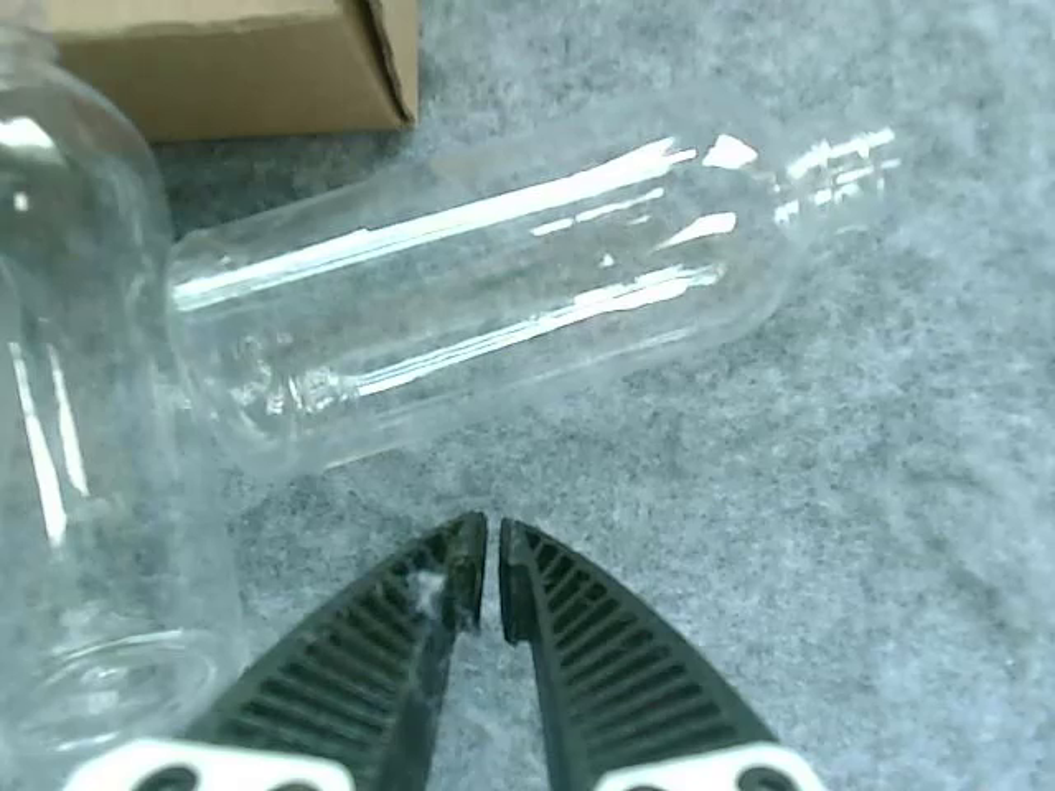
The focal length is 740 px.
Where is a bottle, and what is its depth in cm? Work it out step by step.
Position in the image: (350, 322)
Opposite edges: (189, 373), (892, 149)
Size in the image = √((892 - 189)² + (373 - 149)²) = 738 px
True size ≈ 14.1 cm
Distance from the camera = focal length × true size / size in the image = 740 × 14.1 / 738 = 14.1 cm
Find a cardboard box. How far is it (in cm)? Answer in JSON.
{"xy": [195, 70], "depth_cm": 11.9}
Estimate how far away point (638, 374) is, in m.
0.139
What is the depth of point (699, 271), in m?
0.141
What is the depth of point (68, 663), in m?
0.136
